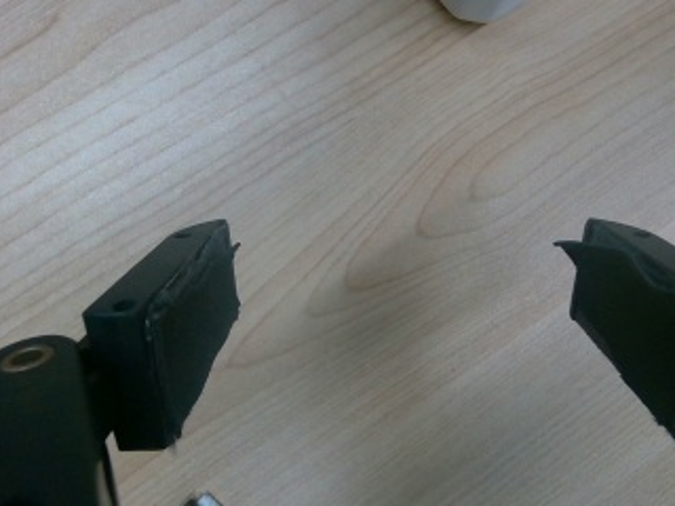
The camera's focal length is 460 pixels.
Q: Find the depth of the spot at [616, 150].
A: about 0.150 metres
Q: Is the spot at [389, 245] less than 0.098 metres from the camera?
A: no
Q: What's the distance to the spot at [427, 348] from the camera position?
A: about 0.151 metres
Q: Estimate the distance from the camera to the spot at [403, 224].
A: about 0.152 metres
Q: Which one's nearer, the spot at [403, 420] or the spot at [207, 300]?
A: the spot at [207, 300]
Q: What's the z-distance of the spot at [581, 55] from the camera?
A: about 0.151 metres
